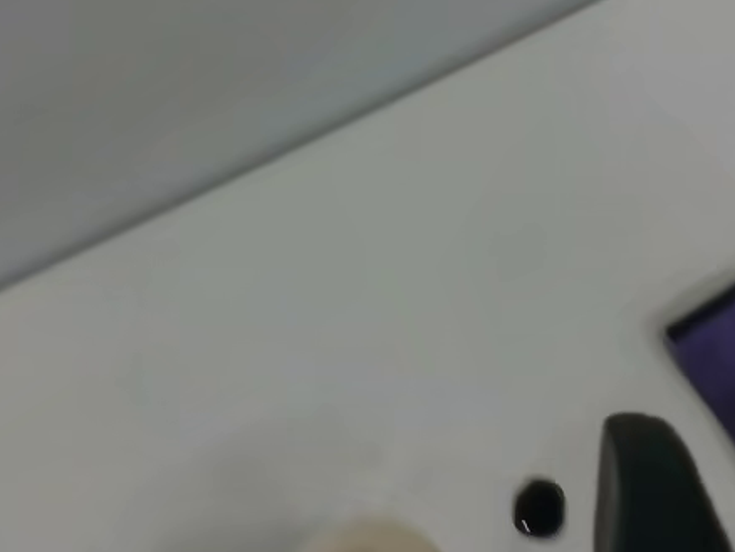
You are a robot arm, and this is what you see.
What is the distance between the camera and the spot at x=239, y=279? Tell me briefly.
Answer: The depth of the spot at x=239, y=279 is 658 mm.
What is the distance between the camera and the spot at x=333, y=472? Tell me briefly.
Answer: The depth of the spot at x=333, y=472 is 623 mm.
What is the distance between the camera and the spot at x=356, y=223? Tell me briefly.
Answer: The depth of the spot at x=356, y=223 is 673 mm.
